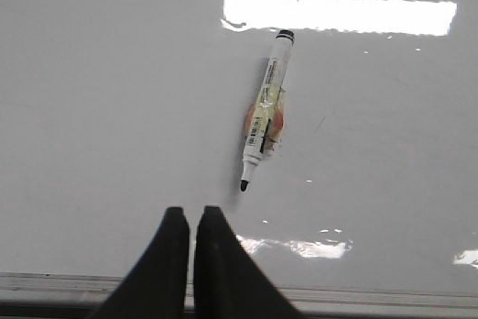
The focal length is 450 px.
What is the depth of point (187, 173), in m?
0.350
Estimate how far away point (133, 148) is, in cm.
35.4
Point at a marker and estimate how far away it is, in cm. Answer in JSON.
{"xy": [264, 124], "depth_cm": 34.4}
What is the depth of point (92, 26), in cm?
39.0
